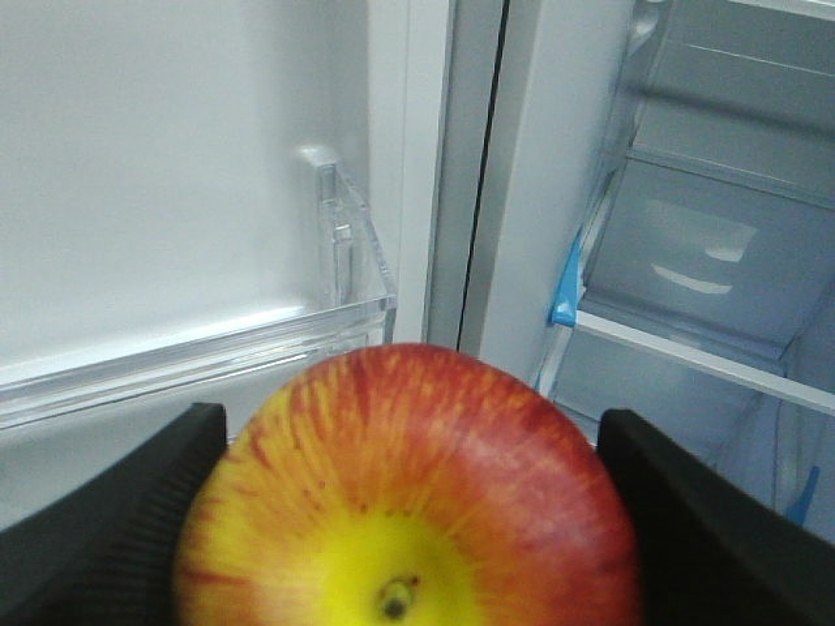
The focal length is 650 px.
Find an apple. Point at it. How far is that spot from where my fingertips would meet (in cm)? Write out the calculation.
Where the fingertips would meet: pixel (415, 452), depth ≈ 12.0 cm
Apple: pixel (399, 444), depth ≈ 8.9 cm
Ahead = object depth - fingertip depth = 8.9 - 12.0 = -3.1 cm
Right of the fingertips ≈ -0.2 cm
Down from the fingertips ≈ -0.9 cm
Straight-line distance = sqrt(ahead^2 + right^2 + down^2) = sqrt((-3.1)^2 + (-0.2)^2 + (-0.9)^2) = 3.2 cm
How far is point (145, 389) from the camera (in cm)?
28.3
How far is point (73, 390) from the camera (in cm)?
27.8
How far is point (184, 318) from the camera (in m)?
0.287
